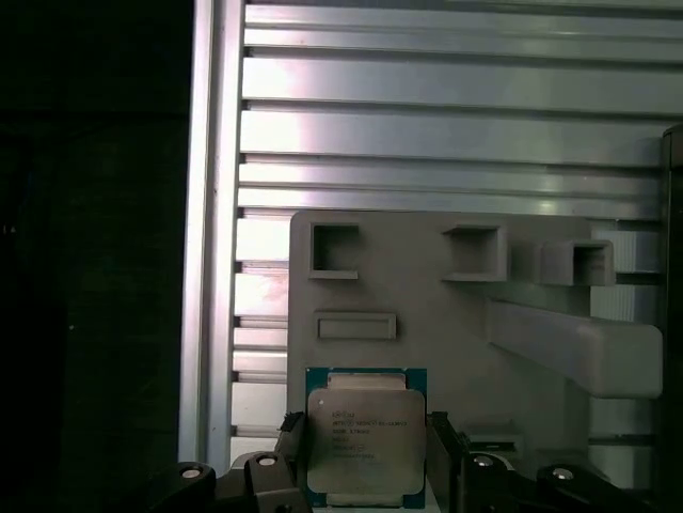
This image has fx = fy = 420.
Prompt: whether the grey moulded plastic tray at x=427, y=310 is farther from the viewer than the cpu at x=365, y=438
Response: Yes.

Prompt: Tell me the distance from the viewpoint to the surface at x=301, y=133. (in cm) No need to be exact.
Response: The surface at x=301, y=133 is at a depth of 31 centimetres.

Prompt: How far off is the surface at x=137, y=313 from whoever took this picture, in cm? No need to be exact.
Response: The estimated depth of the surface at x=137, y=313 from the camera is 113 centimetres.

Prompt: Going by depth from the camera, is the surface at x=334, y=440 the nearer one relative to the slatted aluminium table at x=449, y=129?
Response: Yes.

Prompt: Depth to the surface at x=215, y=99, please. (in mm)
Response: The camera sees the surface at x=215, y=99 at a depth of 309 millimetres.

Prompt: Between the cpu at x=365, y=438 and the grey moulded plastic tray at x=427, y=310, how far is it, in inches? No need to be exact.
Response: Straight-line distance, the grey moulded plastic tray at x=427, y=310 to the cpu at x=365, y=438: 6 inches.

